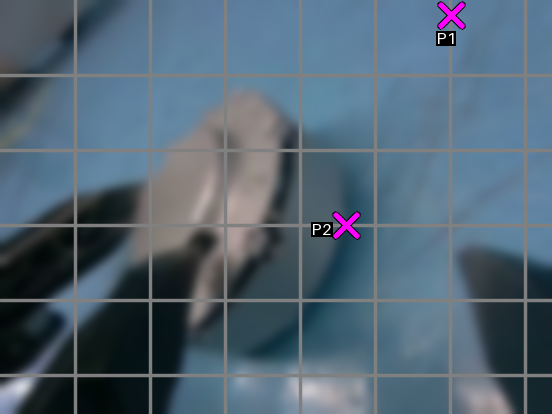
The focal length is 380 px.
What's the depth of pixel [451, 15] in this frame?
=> approximately 152 millimetres
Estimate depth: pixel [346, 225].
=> approximately 144 millimetres
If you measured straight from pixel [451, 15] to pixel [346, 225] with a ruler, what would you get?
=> approximately 94 millimetres
